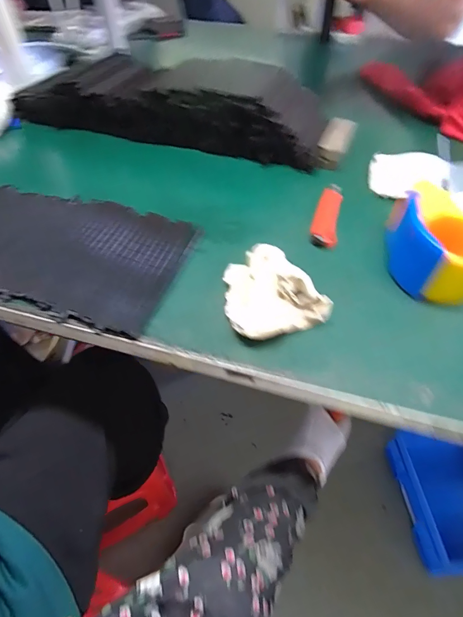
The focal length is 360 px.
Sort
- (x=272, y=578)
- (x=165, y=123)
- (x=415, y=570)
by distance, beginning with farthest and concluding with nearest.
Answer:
1. (x=415, y=570)
2. (x=165, y=123)
3. (x=272, y=578)

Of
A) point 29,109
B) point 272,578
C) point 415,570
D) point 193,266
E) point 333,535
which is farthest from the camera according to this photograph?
point 333,535

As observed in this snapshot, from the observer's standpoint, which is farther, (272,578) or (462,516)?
(462,516)

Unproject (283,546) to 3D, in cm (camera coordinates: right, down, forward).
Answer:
(4.4, 19.9, 29.1)

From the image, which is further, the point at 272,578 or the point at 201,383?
the point at 201,383

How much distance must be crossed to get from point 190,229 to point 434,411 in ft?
0.992

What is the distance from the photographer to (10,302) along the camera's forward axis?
0.340 metres

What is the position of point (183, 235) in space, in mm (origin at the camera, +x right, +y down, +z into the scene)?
(-54, -82, 418)

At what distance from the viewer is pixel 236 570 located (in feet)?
0.848

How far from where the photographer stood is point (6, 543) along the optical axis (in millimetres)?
318

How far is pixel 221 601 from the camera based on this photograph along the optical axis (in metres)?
0.241

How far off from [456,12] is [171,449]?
4.634 ft

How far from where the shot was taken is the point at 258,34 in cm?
114.2

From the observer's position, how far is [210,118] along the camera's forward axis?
1.751ft

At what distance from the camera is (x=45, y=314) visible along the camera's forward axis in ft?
1.084

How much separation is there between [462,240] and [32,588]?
0.485m

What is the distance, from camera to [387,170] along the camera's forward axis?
50.3 centimetres

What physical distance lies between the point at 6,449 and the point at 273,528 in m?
0.294

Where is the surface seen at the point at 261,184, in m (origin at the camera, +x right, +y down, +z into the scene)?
(0.042, -0.173, 0.513)

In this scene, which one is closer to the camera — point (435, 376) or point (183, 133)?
point (435, 376)

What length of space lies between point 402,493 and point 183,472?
591 mm

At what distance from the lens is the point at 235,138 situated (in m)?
0.540

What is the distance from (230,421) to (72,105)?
84.8 cm
